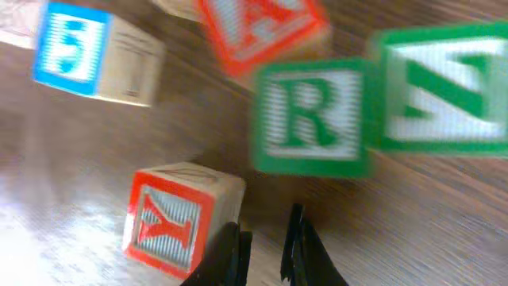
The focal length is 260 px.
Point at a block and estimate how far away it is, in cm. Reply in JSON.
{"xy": [187, 195], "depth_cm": 7.8}
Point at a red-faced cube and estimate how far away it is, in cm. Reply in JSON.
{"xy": [263, 31], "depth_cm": 6.9}
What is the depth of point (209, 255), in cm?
6.5
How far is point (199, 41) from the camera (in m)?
0.108
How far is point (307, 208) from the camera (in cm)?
9.7
